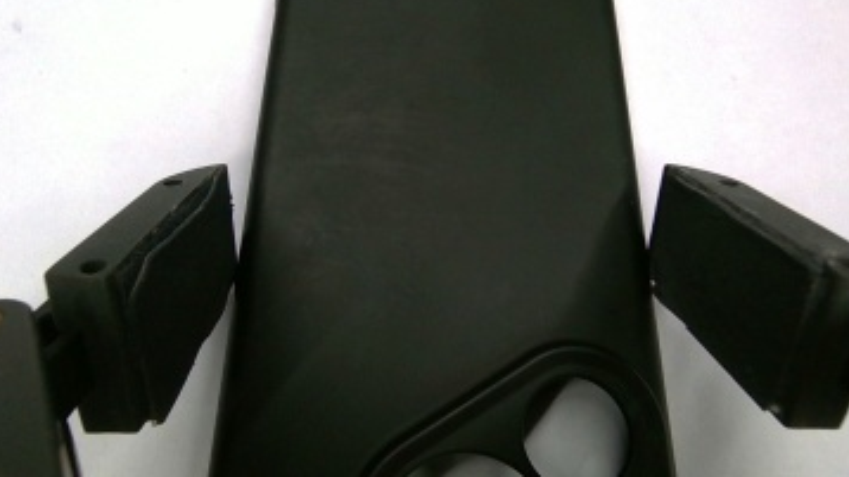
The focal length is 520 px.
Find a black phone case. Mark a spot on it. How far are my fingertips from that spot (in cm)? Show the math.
Where the fingertips would meet: pixel (456, 201), depth ≈ 11.2 cm
Black phone case: pixel (442, 290), depth ≈ 8.7 cm
Ahead = object depth − fingertip depth = 8.7 − 11.2 = -2.5 cm
Right of the fingertips ≈ -0.4 cm
Down from the fingertips ≈ 1.5 cm
Straight-line distance = √(ahead² + right² + down²) = √((-2.5)² + (-0.4)² + 1.5²) = 2.9 cm
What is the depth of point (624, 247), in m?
0.09
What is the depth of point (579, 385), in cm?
8.7
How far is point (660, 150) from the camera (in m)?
0.12
